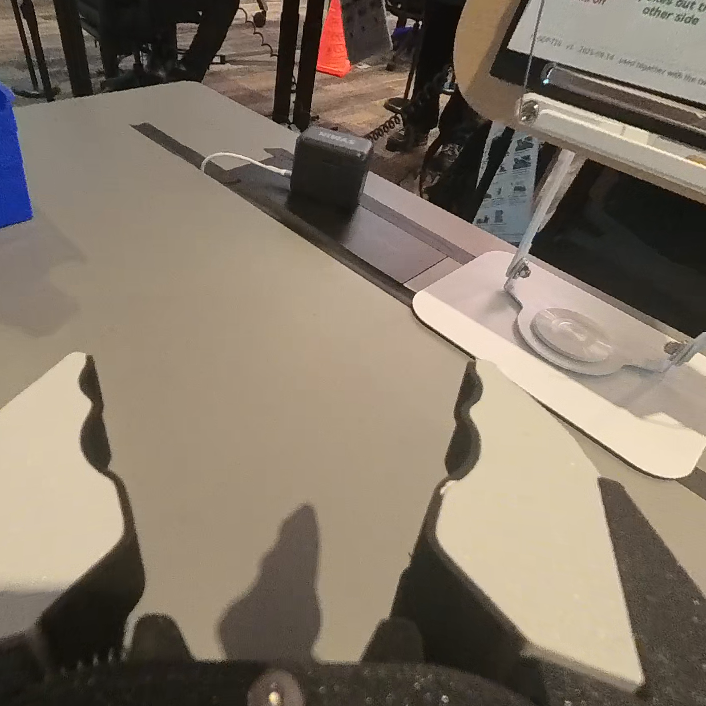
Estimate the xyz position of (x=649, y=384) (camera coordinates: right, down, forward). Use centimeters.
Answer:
(22.3, 2.7, 39.6)

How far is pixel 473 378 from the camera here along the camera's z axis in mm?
120

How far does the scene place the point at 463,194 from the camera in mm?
2061

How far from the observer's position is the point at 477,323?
1.342 feet

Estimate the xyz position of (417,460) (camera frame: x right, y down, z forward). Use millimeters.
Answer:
(38, 69, 298)

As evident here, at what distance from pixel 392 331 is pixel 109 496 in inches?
12.75

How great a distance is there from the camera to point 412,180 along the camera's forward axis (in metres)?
2.447

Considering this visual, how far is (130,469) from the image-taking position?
24.4 centimetres

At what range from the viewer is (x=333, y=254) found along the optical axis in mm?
446

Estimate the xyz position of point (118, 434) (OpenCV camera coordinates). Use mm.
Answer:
(-143, 49, 258)

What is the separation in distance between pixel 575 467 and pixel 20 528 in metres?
0.097

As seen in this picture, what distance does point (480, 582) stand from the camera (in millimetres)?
68

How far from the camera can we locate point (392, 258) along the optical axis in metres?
0.461

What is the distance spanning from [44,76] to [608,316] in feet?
6.624

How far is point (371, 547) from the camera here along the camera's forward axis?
249mm
